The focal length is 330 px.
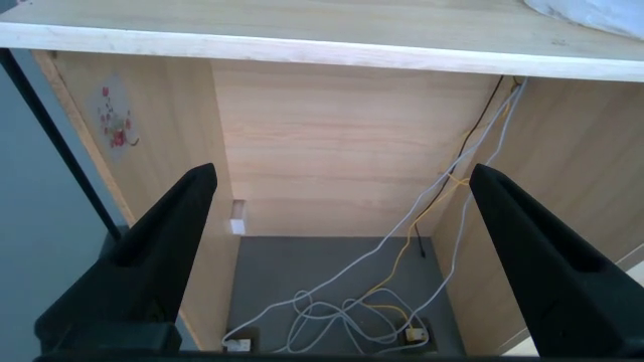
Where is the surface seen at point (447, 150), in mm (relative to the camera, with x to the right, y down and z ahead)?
(362, -106, 965)

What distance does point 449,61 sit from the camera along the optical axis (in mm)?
255

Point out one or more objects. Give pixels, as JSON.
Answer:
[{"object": "cables", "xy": [381, 292]}]

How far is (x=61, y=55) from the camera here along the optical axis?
0.274 metres

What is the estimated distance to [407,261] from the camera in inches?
46.53

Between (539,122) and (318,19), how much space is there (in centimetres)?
67.0

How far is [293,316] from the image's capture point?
1.042 meters

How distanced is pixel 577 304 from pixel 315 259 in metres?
1.110

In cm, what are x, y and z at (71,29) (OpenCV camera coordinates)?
(-16.9, -10.8, 23.1)

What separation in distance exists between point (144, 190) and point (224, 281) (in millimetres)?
590

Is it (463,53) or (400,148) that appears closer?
(463,53)

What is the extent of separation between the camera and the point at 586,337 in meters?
0.077

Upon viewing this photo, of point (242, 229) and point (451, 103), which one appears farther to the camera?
point (242, 229)

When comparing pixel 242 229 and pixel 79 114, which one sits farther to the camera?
pixel 242 229

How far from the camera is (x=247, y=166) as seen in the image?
965mm

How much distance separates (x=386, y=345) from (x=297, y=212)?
1.614 ft

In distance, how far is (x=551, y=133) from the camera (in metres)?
0.711

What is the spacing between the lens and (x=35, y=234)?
120.1cm
